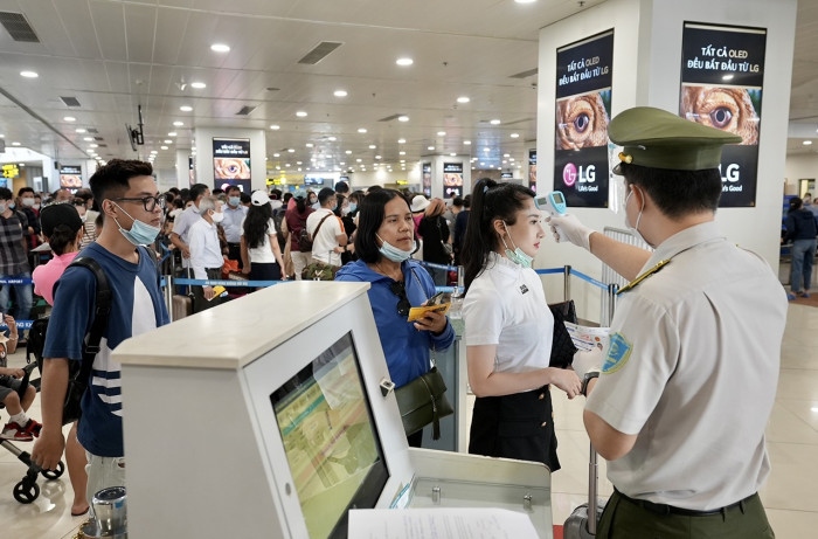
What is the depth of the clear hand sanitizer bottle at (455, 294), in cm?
334.6
